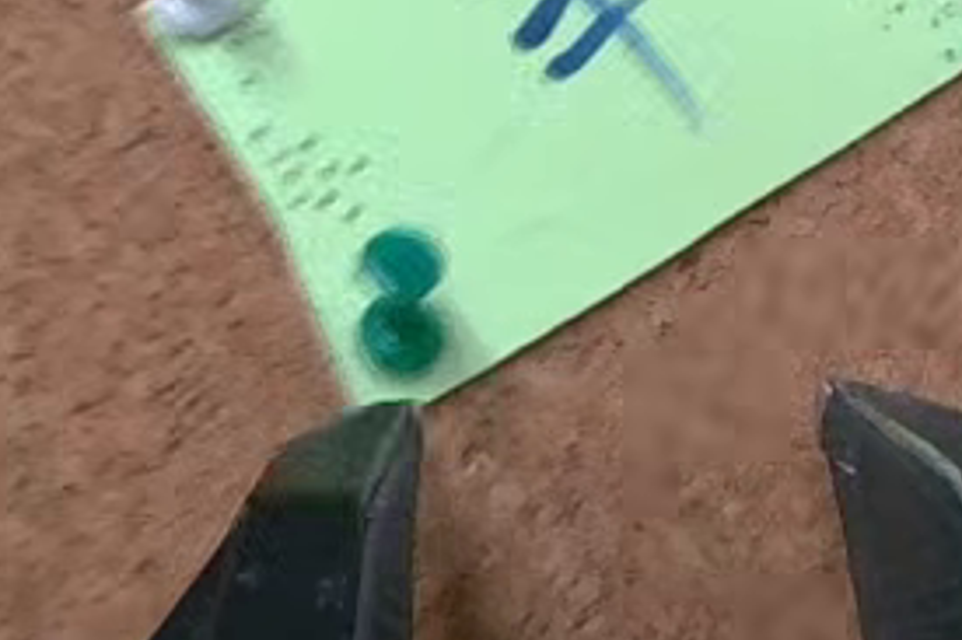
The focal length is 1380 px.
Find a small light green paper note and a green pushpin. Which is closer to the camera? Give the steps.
Small light green paper note: pixel (624, 12), depth ≈ 14.2 cm
Green pushpin: pixel (397, 330), depth ≈ 12.0 cm
Depths: 12.0 < 14.2
Answer: green pushpin
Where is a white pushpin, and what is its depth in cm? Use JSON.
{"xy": [197, 5], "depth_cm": 13.4}
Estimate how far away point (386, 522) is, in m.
0.083
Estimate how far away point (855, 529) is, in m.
0.100
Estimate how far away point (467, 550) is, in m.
0.115
